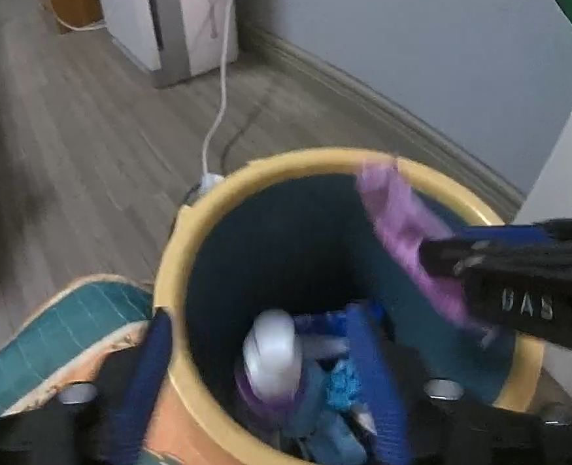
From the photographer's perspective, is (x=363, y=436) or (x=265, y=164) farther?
(x=363, y=436)

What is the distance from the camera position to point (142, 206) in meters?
0.638

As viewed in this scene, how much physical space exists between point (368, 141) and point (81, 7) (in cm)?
112.7

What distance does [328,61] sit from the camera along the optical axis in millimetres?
782

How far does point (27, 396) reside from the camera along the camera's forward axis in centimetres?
20.9

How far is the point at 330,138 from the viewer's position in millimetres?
748

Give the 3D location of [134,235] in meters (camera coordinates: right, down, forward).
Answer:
(-0.236, 0.006, 0.599)

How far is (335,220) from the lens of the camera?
35.8 cm

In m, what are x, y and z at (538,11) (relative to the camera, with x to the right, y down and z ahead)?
(0.333, -0.279, 0.387)

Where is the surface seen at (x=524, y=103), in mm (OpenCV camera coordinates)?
(347, -180, 485)

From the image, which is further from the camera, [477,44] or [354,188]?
[477,44]

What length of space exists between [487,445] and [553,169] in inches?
14.98

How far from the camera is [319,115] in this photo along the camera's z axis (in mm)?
794

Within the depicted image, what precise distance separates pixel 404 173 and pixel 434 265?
0.552 ft

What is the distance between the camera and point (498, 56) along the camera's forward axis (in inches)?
18.83

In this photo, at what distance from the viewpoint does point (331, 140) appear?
74.5 cm

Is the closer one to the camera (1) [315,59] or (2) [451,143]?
(2) [451,143]

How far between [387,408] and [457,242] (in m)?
0.099

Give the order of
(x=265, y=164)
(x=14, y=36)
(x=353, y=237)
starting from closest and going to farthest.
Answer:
(x=265, y=164)
(x=353, y=237)
(x=14, y=36)

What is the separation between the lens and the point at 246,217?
1.012 ft

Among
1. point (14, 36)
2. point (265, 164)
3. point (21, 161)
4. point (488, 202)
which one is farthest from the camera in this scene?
point (14, 36)

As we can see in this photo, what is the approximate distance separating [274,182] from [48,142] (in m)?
0.685

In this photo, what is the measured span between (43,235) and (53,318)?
42.9 centimetres
